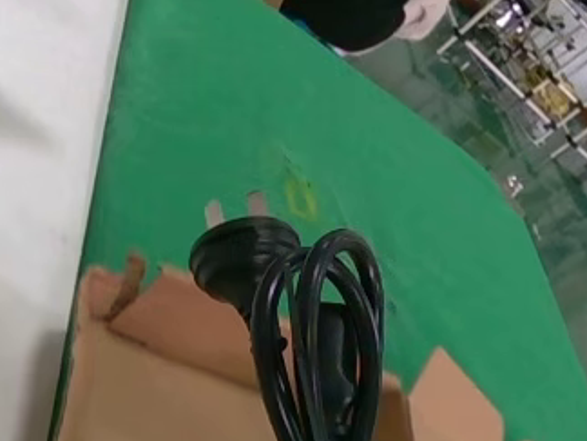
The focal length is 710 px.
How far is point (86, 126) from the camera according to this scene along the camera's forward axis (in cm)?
46.0

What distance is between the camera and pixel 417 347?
57.4cm

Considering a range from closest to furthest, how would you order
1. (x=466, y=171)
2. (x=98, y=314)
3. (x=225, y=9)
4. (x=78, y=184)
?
1. (x=98, y=314)
2. (x=78, y=184)
3. (x=225, y=9)
4. (x=466, y=171)

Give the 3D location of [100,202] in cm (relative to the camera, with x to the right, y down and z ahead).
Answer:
(-11.5, -1.1, 42.3)

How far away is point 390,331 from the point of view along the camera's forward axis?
22.07 inches

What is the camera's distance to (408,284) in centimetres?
62.6

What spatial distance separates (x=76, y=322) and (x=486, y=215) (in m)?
0.640

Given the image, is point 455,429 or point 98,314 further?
point 455,429

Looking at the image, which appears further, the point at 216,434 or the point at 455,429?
the point at 455,429

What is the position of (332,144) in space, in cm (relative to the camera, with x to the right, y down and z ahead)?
(3.7, -7.3, 68.1)

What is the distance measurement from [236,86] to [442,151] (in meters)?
0.354

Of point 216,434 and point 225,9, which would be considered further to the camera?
point 225,9

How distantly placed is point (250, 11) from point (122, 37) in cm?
21.1

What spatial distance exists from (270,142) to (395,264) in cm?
15.4

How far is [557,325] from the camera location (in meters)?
0.806

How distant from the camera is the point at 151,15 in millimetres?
587

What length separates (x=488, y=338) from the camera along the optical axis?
671mm

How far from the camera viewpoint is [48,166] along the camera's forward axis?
41.6 cm

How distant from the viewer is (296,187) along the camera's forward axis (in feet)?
1.927

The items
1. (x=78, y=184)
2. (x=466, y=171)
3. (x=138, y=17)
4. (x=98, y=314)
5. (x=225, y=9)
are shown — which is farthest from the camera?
(x=466, y=171)

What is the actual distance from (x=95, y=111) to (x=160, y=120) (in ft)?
0.165

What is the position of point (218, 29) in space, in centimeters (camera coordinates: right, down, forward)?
(-7.0, -17.6, 65.6)

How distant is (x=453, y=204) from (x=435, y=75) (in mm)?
3502
